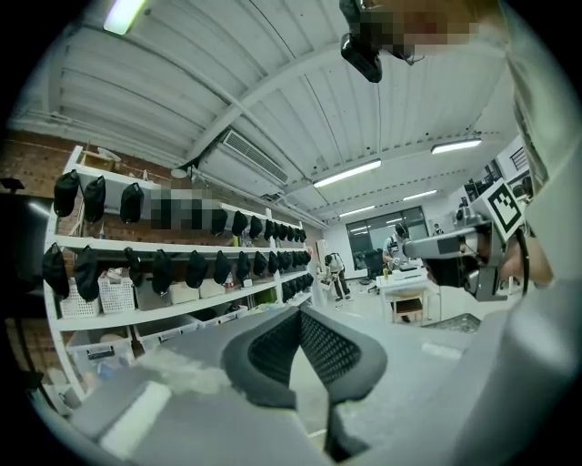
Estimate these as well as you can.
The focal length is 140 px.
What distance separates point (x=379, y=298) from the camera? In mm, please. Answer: The camera is 2742 millimetres from point (x=379, y=298).
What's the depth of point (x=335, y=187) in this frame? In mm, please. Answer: It's about 3270 millimetres away.
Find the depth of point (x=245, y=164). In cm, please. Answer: I'd say 169.4 centimetres.
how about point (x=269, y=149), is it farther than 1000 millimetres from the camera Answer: yes
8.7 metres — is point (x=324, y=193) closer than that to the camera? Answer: yes
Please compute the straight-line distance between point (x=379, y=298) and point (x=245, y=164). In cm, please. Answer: Around 373.7 centimetres.
